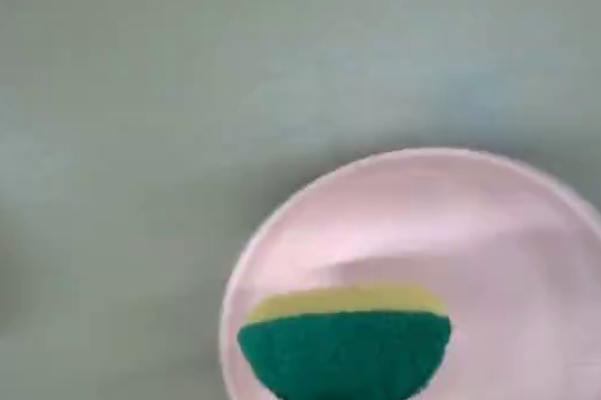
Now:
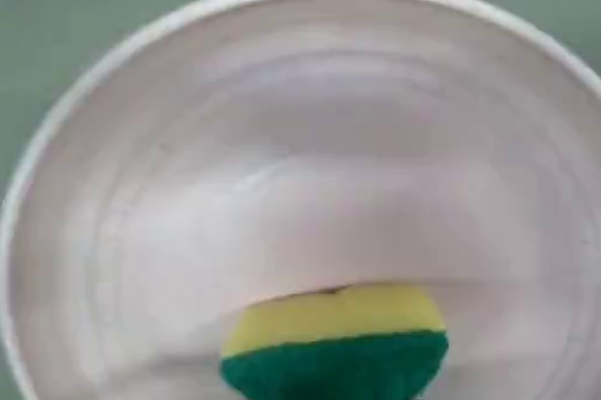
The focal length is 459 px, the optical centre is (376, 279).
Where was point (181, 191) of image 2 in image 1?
[323, 253]
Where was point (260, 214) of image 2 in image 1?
[369, 268]
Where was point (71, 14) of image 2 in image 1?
[277, 155]
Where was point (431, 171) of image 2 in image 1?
[478, 247]
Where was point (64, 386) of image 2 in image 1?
[239, 369]
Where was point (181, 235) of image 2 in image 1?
[319, 279]
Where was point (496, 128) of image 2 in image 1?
[519, 223]
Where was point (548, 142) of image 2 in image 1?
[551, 232]
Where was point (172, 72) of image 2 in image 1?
[332, 188]
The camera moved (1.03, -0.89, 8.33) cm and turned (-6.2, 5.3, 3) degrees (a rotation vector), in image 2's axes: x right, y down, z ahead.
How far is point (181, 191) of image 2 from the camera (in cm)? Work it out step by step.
Same point in image 1: (323, 253)
Lens distortion: small
Corrected for the turn = (323, 253) rotated by (6.2, -5.3, -3) degrees = (276, 206)
Shift in x = 276 - 181 = 95 px
Pixels from centre = 276 - 376 = -100 px
Depth = (focal length * move right - pixels from centre * move ahead) / shift = (459 * 1.03 - (-100) * 8.33) / 95 = (472.77 - (-833)) / 95 = 1305.77 / 95 = 13.7 cm
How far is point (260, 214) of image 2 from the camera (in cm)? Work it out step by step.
Same point in image 1: (369, 268)
Lens distortion: small
Corrected for the turn = (369, 268) rotated by (6.2, -5.3, -3) degrees = (324, 219)
Shift in x = 324 - 260 = 64 px
Pixels from centre = 324 - 376 = -52 px
Depth = (focal length * move right - pixels from centre * move ahead) / shift = (459 * 1.03 - (-52) * 8.33) / 64 = (472.77 - (-433.16)) / 64 = 905.93 / 64 = 14.2 cm
